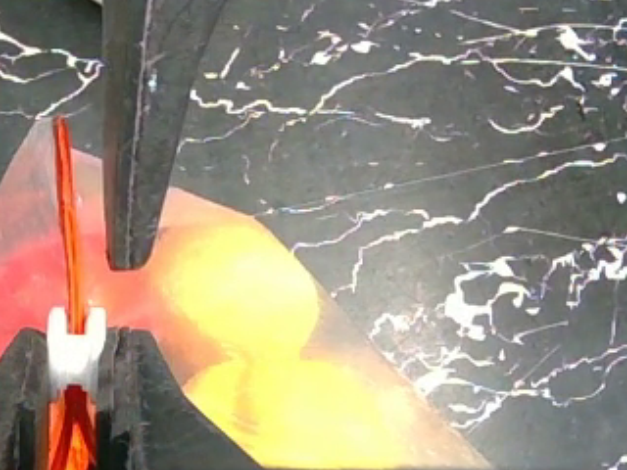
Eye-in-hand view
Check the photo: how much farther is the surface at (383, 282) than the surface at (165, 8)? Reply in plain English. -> I'd say 0.294 metres.
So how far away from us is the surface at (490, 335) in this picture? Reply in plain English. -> Looks like 0.416 metres.
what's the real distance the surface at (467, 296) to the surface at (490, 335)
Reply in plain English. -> ~0.021 metres
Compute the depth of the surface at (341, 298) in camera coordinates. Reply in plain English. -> 0.397 metres.
